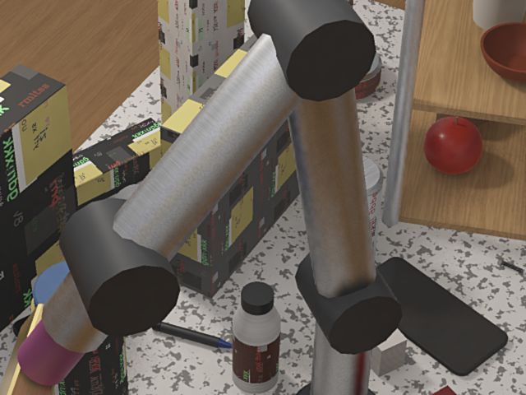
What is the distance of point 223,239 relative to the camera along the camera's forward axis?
137.3 centimetres

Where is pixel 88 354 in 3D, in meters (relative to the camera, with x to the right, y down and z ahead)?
(-0.151, 0.135, 1.203)

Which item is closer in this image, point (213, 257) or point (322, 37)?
point (322, 37)

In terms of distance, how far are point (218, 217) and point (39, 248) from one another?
0.179m

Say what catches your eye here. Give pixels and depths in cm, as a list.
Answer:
- bottle (256, 340): 126.2 cm
- pen (191, 335): 135.3 cm

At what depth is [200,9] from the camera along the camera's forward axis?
1.449m

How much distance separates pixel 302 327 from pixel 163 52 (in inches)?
14.17

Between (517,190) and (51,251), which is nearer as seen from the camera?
(51,251)

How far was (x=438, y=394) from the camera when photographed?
4.079 ft

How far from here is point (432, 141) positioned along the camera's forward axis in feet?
4.952

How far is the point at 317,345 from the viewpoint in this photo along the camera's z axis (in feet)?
3.870

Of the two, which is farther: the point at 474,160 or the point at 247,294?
the point at 474,160

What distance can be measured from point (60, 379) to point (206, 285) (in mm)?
381

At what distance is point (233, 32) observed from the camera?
150.2 centimetres

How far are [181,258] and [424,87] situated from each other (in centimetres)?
29.9

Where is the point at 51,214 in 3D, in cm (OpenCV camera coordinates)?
(-20.6, 1.6, 135.6)

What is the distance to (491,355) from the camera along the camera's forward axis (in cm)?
135.0

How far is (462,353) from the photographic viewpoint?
134.5 centimetres
